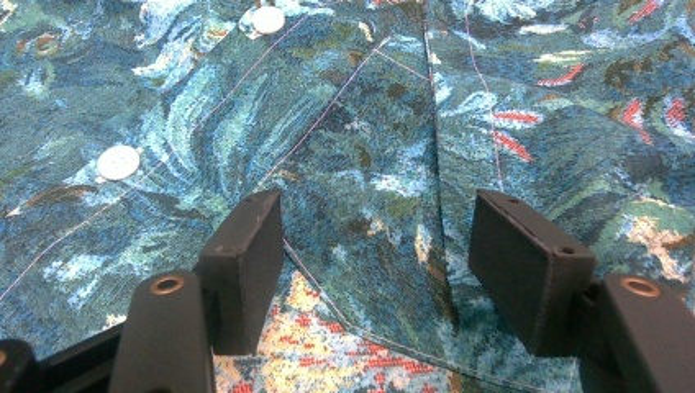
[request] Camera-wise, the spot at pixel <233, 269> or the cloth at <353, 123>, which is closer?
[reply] the spot at pixel <233, 269>
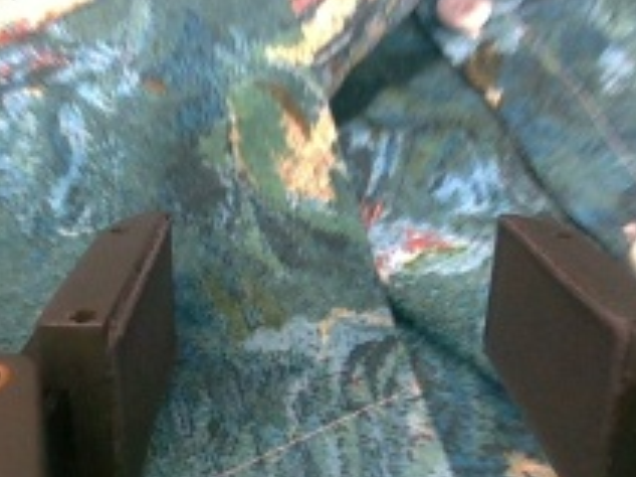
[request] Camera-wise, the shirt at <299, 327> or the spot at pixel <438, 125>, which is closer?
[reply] the shirt at <299, 327>
